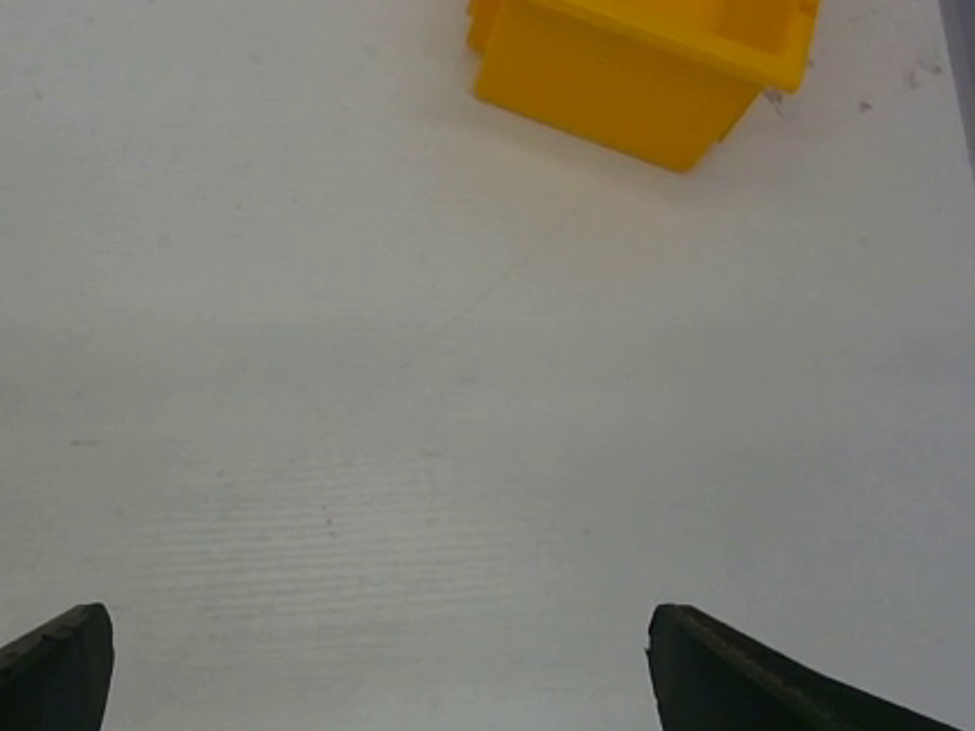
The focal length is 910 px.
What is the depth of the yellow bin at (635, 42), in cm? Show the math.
Real span ≈ 12.0 cm
Opposite edges: (479, 51), (805, 51)
Apparent span = 805 - 479 = 326 px
Distance = focal length × real span / apparent span = 910 × 12.0 / 326 = 33.5 cm
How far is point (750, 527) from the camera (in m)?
0.358
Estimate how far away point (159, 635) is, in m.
0.322
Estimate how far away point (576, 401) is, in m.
0.360
